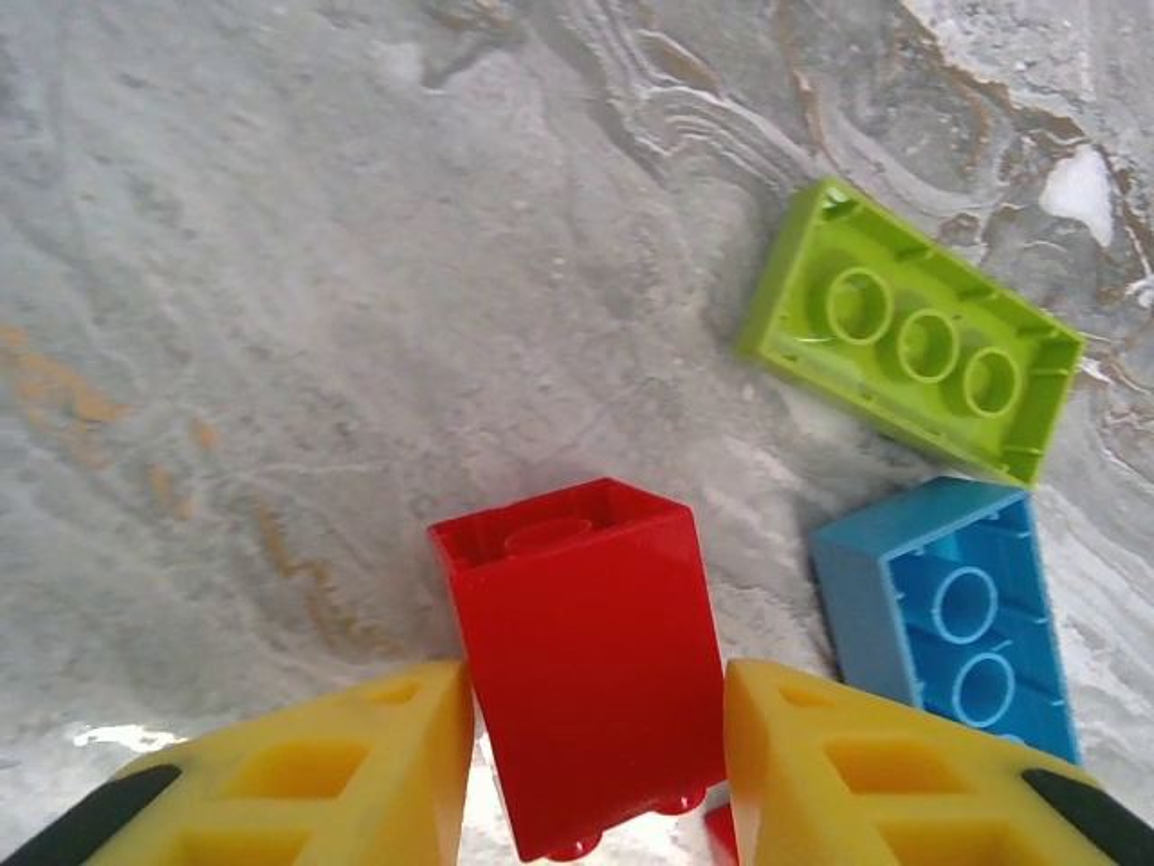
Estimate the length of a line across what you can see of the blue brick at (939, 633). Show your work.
Physical size: about 3.6 cm
Edge pixels: (836, 653), (1049, 613)
Size in the image = sqrt((1049 - 836)^2 + (653 - 613)^2) = 217 px
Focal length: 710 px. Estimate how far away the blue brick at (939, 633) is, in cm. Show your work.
Depth = focal length * physical size / size in the image = 710 * 3.6 / 217 = 11.8 cm
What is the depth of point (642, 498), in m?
0.101
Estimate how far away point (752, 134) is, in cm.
12.4
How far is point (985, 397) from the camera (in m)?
0.133
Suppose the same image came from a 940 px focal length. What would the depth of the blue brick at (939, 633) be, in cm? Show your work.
Depth = focal length * physical size / size in the image = 940 * 3.6 / 217 = 15.6 cm
